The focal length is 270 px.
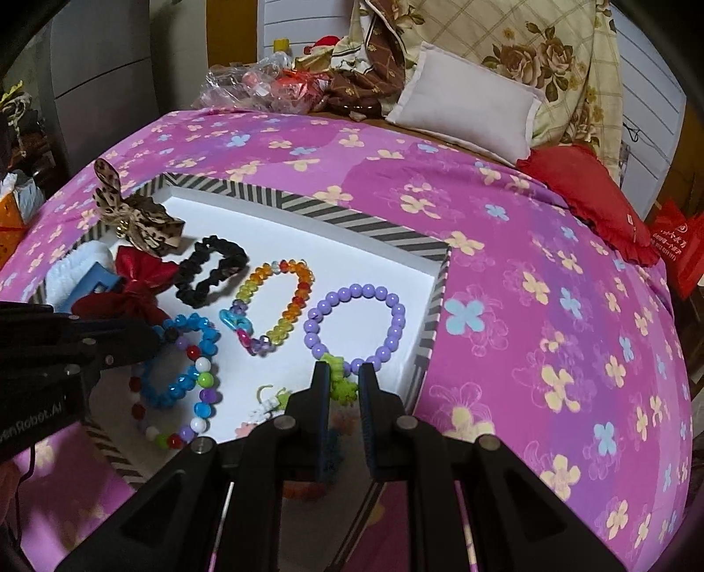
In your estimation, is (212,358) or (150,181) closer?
(212,358)

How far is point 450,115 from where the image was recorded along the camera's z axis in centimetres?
53.9

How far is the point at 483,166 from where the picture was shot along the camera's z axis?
0.378 metres

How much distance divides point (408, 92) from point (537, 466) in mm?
855

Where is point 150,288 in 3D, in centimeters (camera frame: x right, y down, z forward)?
(-14.8, -1.0, 17.3)

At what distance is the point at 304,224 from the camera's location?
22.6 cm

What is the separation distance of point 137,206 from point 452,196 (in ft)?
1.184

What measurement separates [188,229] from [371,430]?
0.819 ft

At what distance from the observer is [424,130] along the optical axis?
1.928 ft

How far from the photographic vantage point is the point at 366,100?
1.944 feet

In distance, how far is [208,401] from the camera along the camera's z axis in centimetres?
13.6

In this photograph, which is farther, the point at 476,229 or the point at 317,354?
the point at 476,229

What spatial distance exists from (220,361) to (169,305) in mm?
70

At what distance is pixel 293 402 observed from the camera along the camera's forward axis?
0.306 ft

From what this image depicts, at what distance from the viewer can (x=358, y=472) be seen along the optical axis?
12.1cm

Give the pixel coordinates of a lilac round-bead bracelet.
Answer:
(397, 324)

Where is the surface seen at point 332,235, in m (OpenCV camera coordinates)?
(-0.006, -0.055, 0.222)

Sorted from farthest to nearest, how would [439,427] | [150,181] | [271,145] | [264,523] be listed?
1. [271,145]
2. [150,181]
3. [439,427]
4. [264,523]
